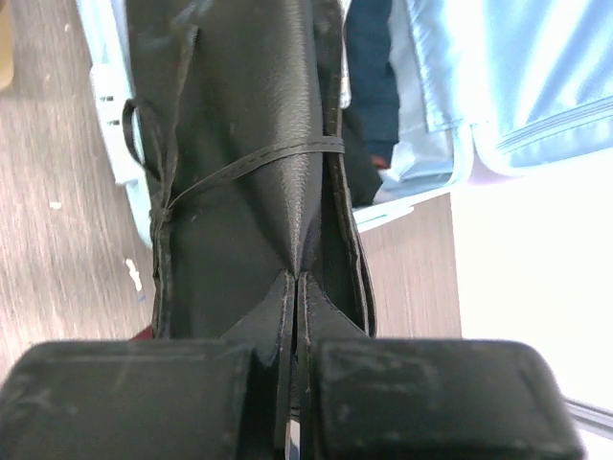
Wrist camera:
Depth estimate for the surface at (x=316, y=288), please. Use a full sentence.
The range from the camera to the surface at (x=316, y=288) is 12.1 centimeters.
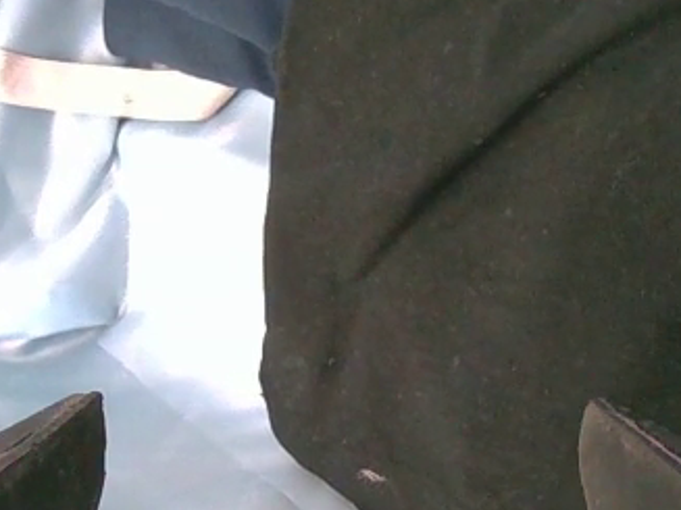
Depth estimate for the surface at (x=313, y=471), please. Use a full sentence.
The range from the camera to the surface at (x=313, y=471) is 32.4 centimeters.
